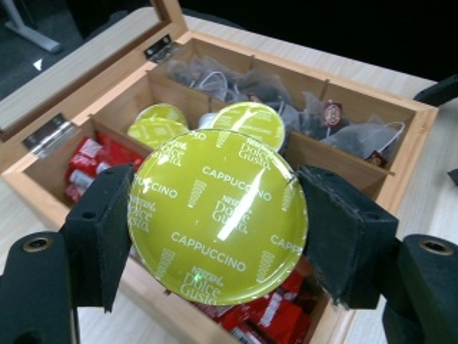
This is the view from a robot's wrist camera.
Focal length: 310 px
Width-wise, the Cappuccino capsule at (215, 215) comes in at 4.5cm.
